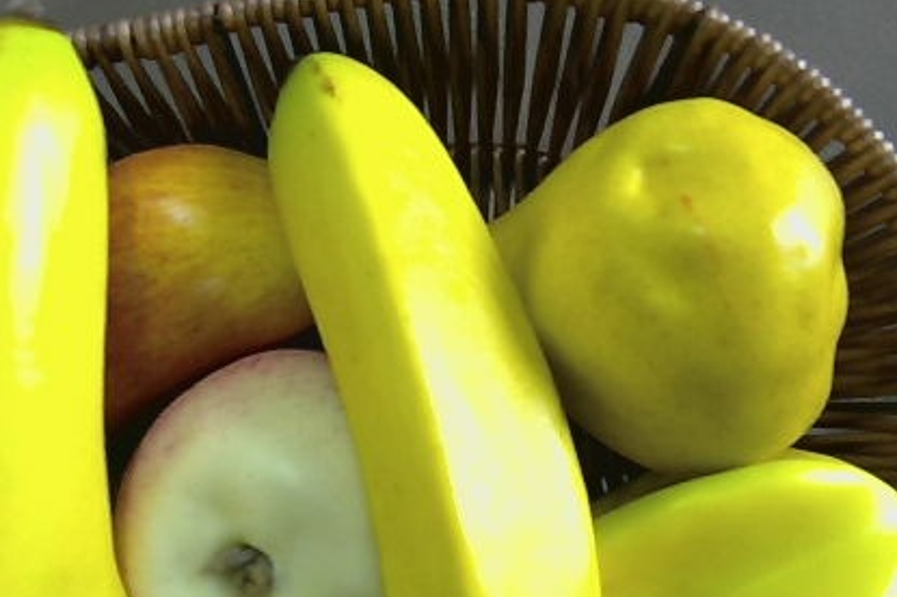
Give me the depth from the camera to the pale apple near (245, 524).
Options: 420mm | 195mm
195mm
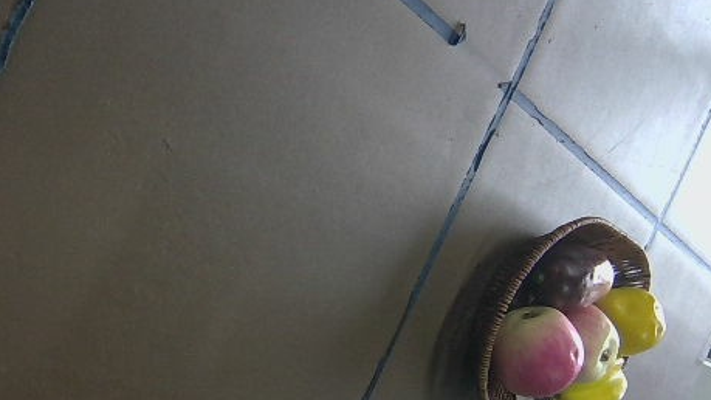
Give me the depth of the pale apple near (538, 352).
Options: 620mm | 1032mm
620mm
